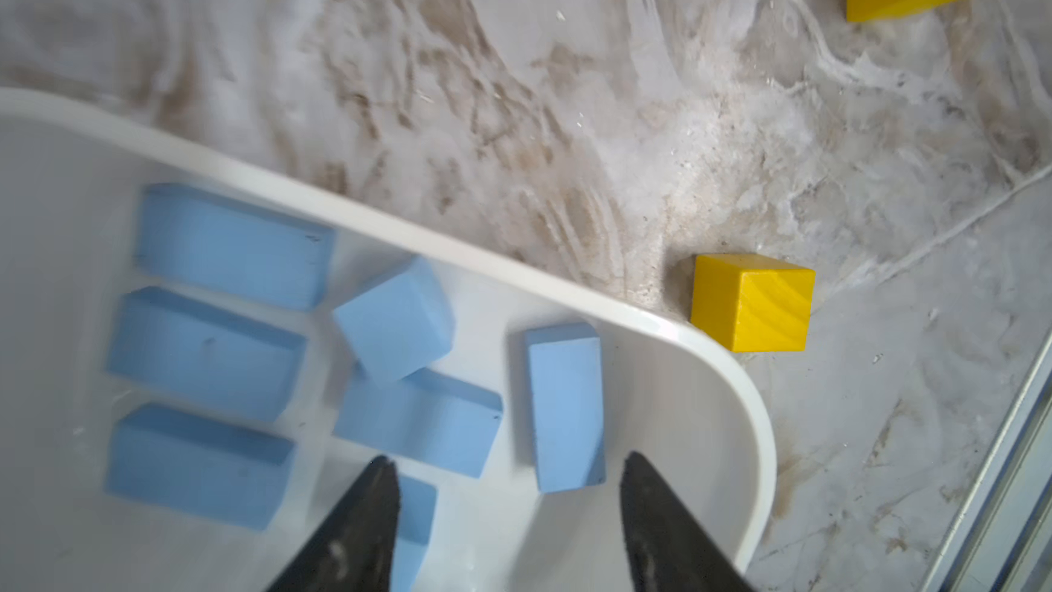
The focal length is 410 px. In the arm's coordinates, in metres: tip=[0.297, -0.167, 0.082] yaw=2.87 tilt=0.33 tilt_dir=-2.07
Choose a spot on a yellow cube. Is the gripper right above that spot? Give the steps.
Yellow cube: pixel (753, 292)
Spot straight below the gripper: (498, 342)
Gap right in the picture ≈ 0.091 m
Gap up in the picture ≈ 0.025 m
Picture right, in the arm's axes = (cos(yaw), sin(yaw)) = (cos(2.87), sin(2.87)) = (-0.963, 0.268)
Picture up, in the arm's axes = (-sin(yaw), cos(yaw)) = (-0.268, -0.963)
Move = gap right × picture right + gap up × picture up = 0.091 × (-0.963, 0.268) + 0.025 × (-0.268, -0.963) = (-0.094, 0.000) m
New position = tip + move = (0.297, -0.167) + (-0.094, 0.000) = (0.203, -0.167) m
Length of the move = √((-0.094)² + 0.000²) = 0.094 m
Lined up (within 0.02 m)? 0.094 ≥ 0.02, so no
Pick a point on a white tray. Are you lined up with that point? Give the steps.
White tray: pixel (36, 422)
Spot straight below the gripper: (498, 342)
Gap right in the picture ≈ -0.169 m
Gap up in the picture ≈ -0.017 m
Picture right, in the arm's axes = (cos(yaw), sin(yaw)) = (cos(2.87), sin(2.87)) = (-0.963, 0.268)
Picture up, in the arm's axes = (-sin(yaw), cos(yaw)) = (-0.268, -0.963)
Move = gap right × picture right + gap up × picture up = -0.169 × (-0.963, 0.268) + (-0.017) × (-0.268, -0.963) = (0.167, -0.029) m
New position = tip + move = (0.297, -0.167) + (0.167, -0.029) = (0.464, -0.196) m
Length of the move = √(0.167² + (-0.029)²) = 0.169 m
Lined up (within 0.02 m)? 0.169 ≥ 0.02, so no
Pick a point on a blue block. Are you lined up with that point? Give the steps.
Blue block: pixel (201, 354)
Spot straight below the gripper: (498, 342)
Gap right in the picture ≈ -0.107 m
Gap up in the picture ≈ 0.007 m (measured parallel to the ground, though from here the point appears below the landing spot)
Picture right, in the arm's axes = (cos(yaw), sin(yaw)) = (cos(2.87), sin(2.87)) = (-0.963, 0.268)
Picture up, in the arm's axes = (-sin(yaw), cos(yaw)) = (-0.268, -0.963)
Move = gap right × picture right + gap up × picture up = -0.107 × (-0.963, 0.268) + 0.007 × (-0.268, -0.963) = (0.101, -0.035) m
New position = tip + move = (0.297, -0.167) + (0.101, -0.035) = (0.398, -0.202) m
Length of the move = √(0.101² + (-0.035)²) = 0.107 m
Lined up (within 0.02 m)? 0.107 ≥ 0.02, so no
